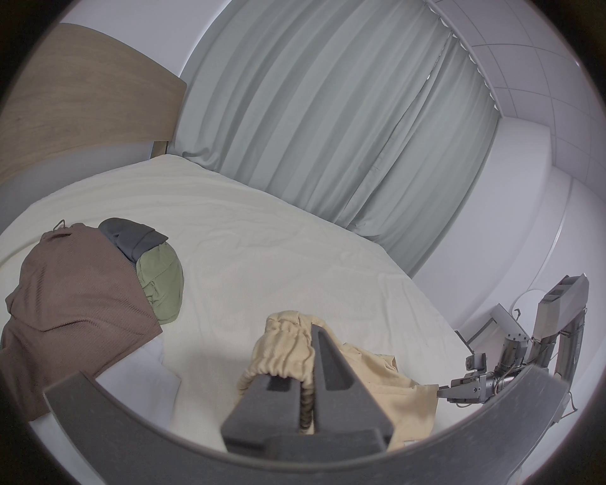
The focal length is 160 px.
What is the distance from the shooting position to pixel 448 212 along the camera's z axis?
144.7 cm

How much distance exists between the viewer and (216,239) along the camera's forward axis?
16.73 inches

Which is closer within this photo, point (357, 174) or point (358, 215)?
point (357, 174)

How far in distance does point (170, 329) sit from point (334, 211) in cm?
130.0

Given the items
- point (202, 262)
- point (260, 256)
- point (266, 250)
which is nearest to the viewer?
point (202, 262)

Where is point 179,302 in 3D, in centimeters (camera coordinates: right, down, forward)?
(-20.8, 10.0, 22.6)

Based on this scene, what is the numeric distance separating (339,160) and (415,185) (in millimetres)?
763

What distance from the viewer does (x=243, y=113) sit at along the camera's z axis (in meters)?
0.817

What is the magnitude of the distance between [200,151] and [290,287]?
104.0cm

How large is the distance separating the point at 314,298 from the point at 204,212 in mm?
451

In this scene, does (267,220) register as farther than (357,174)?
No

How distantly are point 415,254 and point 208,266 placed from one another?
81.09 inches

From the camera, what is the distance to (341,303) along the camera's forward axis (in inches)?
18.14

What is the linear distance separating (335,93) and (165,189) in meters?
1.126

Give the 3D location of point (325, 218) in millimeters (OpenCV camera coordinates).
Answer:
(192, -212, 1361)

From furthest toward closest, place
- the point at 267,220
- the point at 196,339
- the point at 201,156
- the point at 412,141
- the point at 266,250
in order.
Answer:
1. the point at 412,141
2. the point at 201,156
3. the point at 267,220
4. the point at 266,250
5. the point at 196,339

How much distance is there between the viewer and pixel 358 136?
102.9cm

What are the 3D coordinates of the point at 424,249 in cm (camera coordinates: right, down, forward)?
(145.8, 7.2, 167.4)

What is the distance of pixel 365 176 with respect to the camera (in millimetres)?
1165

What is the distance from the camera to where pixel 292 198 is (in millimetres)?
1203

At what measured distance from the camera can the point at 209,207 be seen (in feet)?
1.767

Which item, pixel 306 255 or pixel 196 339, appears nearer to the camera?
pixel 196 339

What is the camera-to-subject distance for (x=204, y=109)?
71.7cm
